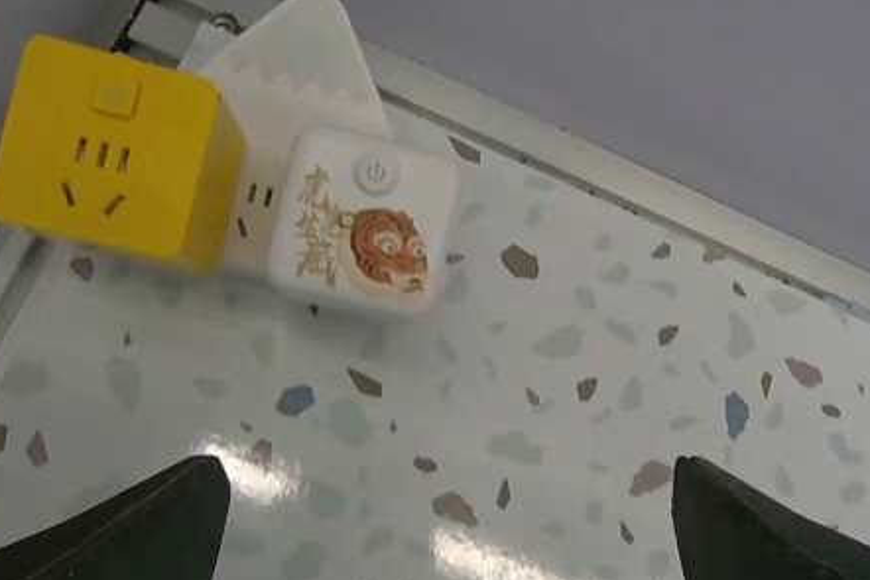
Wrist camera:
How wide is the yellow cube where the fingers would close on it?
7.5 centimeters
